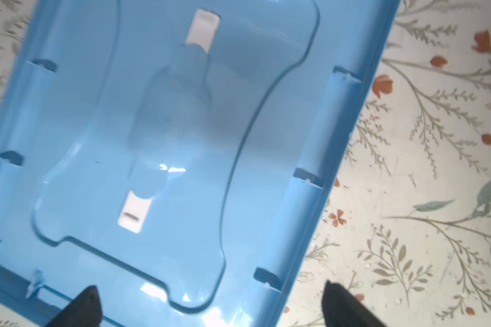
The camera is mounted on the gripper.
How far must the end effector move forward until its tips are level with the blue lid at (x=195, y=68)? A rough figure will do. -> ~0.14 metres.
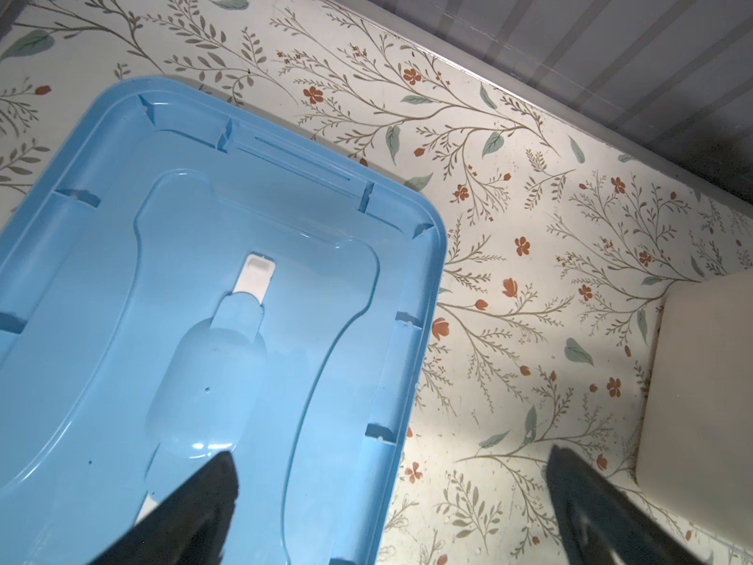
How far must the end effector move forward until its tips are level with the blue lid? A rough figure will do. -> ~0.08 metres.
